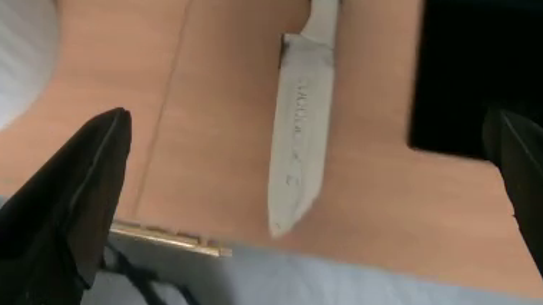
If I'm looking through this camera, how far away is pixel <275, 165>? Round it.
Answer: About 38 cm
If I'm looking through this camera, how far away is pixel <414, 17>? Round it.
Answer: About 42 cm
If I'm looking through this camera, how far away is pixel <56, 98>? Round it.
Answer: About 40 cm
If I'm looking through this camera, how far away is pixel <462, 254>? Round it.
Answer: About 38 cm
